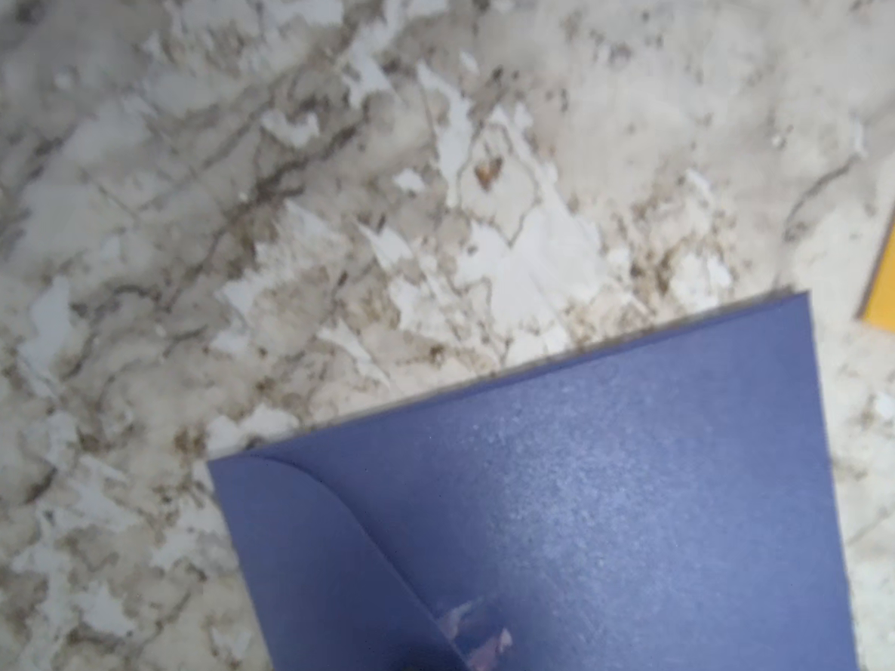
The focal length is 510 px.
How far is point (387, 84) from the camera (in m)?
0.084
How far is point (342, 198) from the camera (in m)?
0.085
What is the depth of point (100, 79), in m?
0.082
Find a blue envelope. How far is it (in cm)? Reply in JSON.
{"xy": [567, 530], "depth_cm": 9.4}
